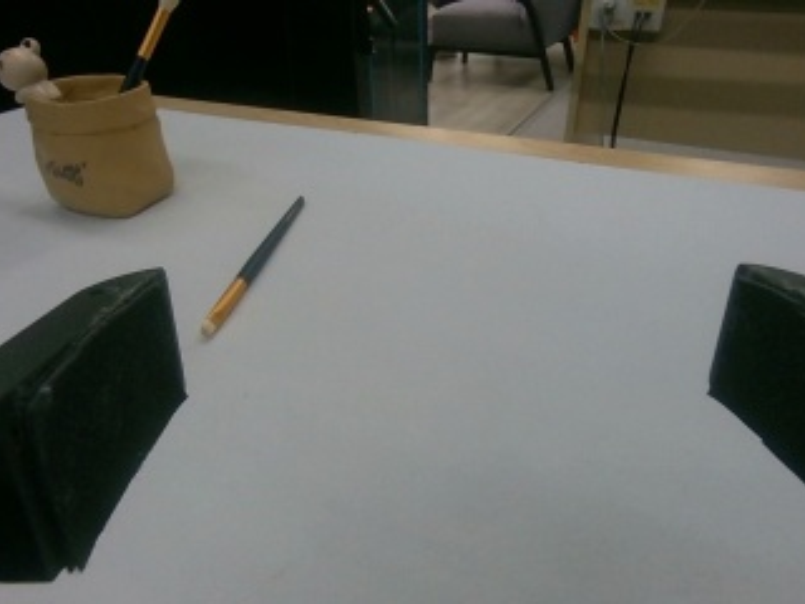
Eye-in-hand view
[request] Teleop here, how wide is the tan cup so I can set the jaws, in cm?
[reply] 7.8 cm
